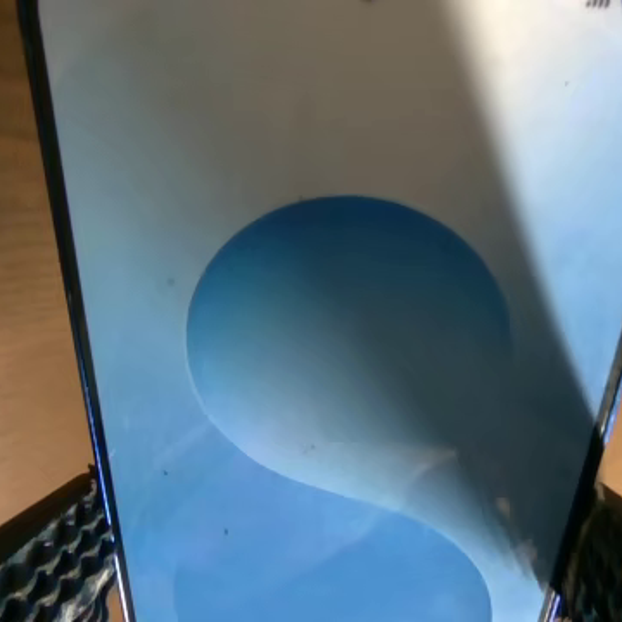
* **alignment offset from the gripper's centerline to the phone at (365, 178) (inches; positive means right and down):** [0.1, -2.2]
